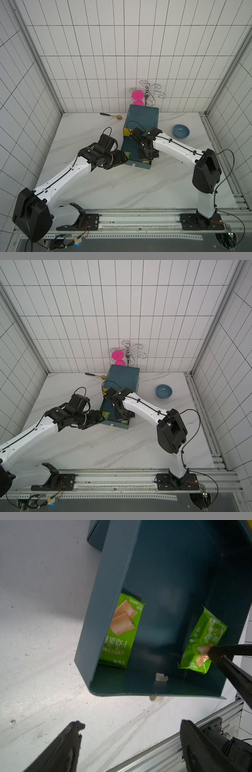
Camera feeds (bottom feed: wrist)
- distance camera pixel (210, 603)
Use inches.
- 8.3 inches
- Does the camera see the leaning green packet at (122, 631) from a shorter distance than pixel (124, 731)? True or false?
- True
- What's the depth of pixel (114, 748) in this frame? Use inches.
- 10.9 inches
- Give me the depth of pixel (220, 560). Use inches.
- 7.9 inches
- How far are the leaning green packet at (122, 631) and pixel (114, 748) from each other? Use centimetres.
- 24.3 centimetres
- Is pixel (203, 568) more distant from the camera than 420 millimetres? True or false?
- False
